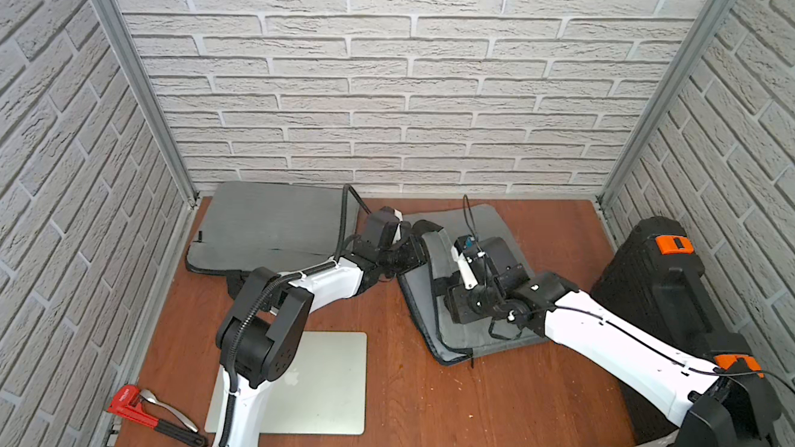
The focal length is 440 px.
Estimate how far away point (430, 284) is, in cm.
90.1
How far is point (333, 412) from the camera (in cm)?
85.6
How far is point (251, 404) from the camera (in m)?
0.58
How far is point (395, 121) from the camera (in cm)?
109.1
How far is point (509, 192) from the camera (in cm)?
126.7
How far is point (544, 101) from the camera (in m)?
1.05
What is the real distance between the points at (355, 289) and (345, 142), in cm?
52.3
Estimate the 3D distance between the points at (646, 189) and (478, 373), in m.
0.65
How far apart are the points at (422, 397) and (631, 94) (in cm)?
85.2
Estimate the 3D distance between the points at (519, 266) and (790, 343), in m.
0.48
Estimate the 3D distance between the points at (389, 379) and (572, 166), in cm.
77.1
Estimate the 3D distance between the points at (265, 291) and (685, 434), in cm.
49.5
